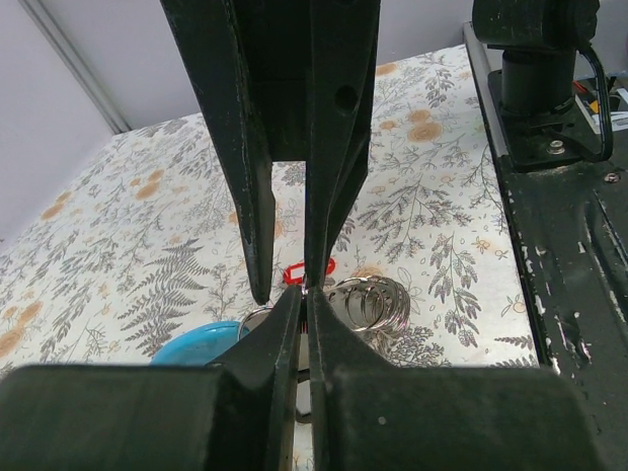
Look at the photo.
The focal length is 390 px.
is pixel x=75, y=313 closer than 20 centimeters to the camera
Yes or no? no
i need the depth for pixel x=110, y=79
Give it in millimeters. Looks like 819 millimeters.
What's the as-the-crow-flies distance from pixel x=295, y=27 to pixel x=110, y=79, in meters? ~0.837 meters
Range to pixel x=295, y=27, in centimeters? About 13.9 centimeters.
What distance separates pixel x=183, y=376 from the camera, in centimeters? Maybe 3.4 centimeters.
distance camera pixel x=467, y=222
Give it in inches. It's about 13.3 inches away.
